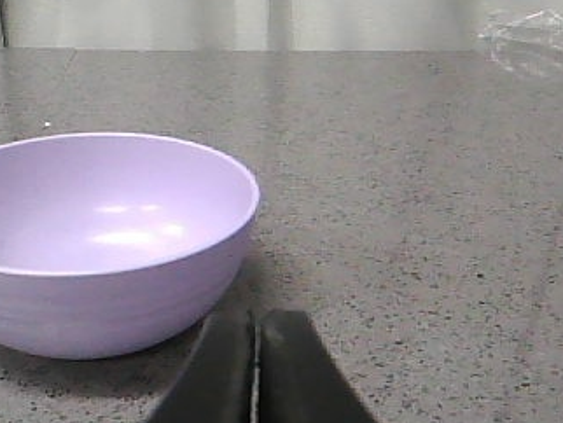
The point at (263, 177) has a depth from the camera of fifty-one centimetres.
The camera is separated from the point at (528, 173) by fifty-three centimetres.
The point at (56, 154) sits thirty-nine centimetres from the camera.
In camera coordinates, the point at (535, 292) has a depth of forty centimetres.
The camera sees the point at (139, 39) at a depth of seventy-eight centimetres.
